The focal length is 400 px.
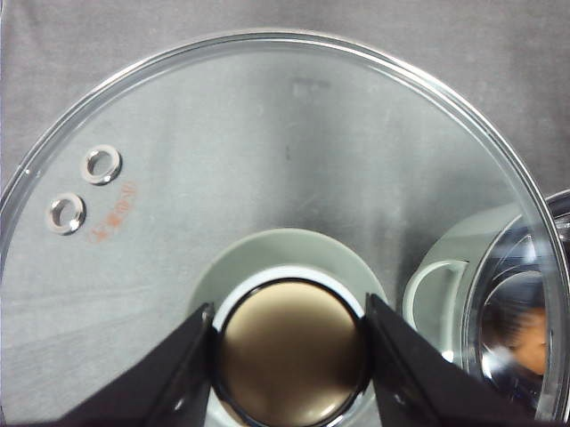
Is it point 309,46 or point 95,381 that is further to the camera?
point 95,381

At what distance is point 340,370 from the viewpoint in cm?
10.7

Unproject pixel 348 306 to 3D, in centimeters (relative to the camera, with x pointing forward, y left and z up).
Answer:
(11.1, -1.4, -2.6)

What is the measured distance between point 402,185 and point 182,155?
24.1 centimetres

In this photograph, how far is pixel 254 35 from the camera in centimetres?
17.1

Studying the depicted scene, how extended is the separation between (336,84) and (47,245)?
34.6 cm

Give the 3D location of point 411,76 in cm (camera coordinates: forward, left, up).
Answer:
(17.6, -5.0, 5.9)

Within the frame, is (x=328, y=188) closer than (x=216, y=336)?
No

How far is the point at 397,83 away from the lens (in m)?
0.179

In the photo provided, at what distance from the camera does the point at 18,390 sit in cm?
38.1

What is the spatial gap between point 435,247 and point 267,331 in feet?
1.067

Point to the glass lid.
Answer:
[268, 160]

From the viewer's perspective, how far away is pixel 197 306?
0.130m

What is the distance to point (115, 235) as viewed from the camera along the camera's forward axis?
1.367 feet

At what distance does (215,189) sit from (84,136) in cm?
27.0

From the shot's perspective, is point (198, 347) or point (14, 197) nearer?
point (198, 347)

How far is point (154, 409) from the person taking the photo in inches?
3.03

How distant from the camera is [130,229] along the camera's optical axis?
1.375 feet
